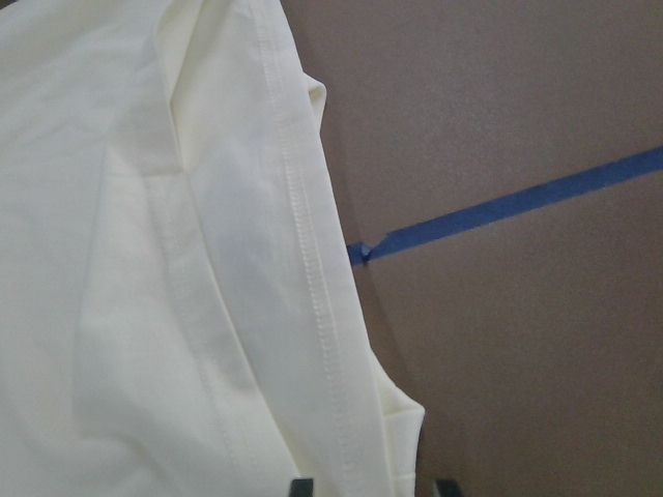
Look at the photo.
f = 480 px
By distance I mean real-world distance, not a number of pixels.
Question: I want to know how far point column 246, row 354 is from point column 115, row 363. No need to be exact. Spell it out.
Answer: Fifty-eight millimetres.

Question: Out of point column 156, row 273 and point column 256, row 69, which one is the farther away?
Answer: Point column 256, row 69.

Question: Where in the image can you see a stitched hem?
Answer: column 311, row 259

